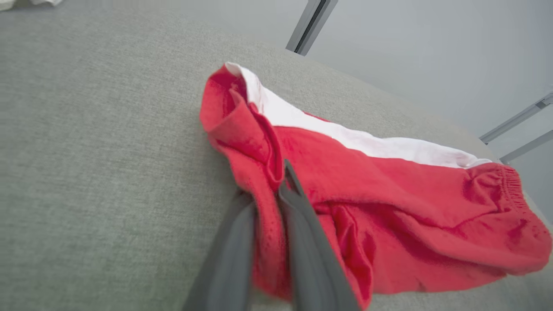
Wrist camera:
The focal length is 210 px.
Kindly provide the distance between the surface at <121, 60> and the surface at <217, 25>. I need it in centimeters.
15.0 centimeters
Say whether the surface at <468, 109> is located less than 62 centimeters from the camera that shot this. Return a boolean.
false
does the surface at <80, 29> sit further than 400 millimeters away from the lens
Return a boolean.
false
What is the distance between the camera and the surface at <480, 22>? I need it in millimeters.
584 millimeters
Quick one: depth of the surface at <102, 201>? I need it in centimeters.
10.6 centimeters
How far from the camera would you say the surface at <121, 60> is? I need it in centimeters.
16.6 centimeters
